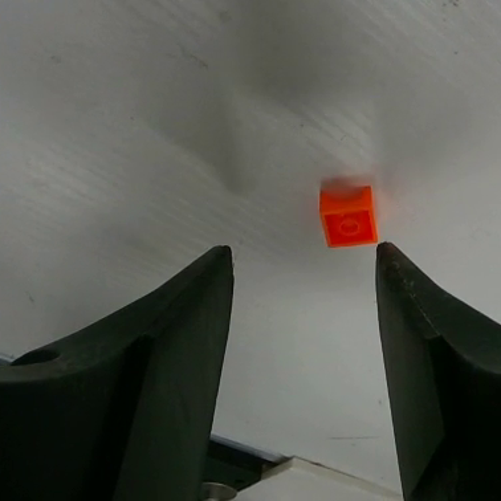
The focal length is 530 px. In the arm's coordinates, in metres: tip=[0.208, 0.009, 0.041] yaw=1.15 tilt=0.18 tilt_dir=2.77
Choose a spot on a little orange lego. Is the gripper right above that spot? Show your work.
Little orange lego: at (347, 215)
Where the gripper would land: (306, 203)
Error right in the picture ≈ 0.013 m
Error up in the picture ≈ 0.000 m
Picture right, in the arm's axes = (cos(yaw), sin(yaw)) = (cos(1.15), sin(1.15)) = (0.408, 0.913)
Picture up, in the arm's axes = (-sin(yaw), cos(yaw)) = (-0.913, 0.408)
Move = error right × picture right + error up × picture up = 0.013 × (0.408, 0.913) + 0.000 × (-0.913, 0.408) = (0.005, 0.012) m
New position = tip + move = (0.208, 0.009) + (0.005, 0.012) = (0.213, 0.021) m
Length of the move = √(0.005² + 0.012²) = 0.013 m
Lined up (within 0.02 m)? 0.013 < 0.02, so yes
